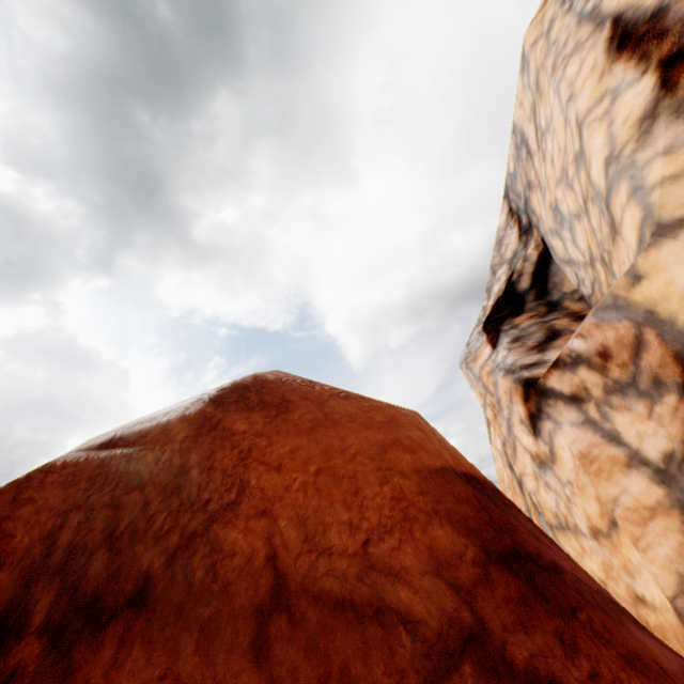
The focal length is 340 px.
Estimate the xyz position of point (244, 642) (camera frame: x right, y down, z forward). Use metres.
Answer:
(-0.41, 1.25, 1.42)

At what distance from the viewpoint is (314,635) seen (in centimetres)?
139

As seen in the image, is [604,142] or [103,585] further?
[604,142]

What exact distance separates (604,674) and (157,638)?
173cm

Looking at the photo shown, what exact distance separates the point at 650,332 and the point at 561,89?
18.1 feet

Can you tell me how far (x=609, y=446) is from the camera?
5820 mm

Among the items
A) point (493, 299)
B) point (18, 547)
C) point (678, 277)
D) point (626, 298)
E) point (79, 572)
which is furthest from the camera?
point (493, 299)

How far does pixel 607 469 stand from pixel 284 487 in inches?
250

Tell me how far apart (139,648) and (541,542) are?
76.1 inches

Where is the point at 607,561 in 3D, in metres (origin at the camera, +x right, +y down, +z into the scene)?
(4.83, 3.99, 6.22)

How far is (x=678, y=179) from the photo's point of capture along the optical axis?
4.24m

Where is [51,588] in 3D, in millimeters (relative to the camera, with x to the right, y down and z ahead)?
(-1569, 1332, 1850)

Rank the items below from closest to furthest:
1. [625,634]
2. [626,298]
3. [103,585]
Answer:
[625,634] → [103,585] → [626,298]

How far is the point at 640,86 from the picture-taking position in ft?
16.2

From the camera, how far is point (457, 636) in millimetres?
1275

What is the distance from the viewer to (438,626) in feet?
4.30

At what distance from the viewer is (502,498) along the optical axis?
202 cm

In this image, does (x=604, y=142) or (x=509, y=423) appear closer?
(x=604, y=142)

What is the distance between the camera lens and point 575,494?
6.79 metres

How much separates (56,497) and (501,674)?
8.81 feet

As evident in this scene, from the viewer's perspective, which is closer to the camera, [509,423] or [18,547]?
[18,547]

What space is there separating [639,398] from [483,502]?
5044mm

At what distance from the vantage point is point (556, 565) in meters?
1.54
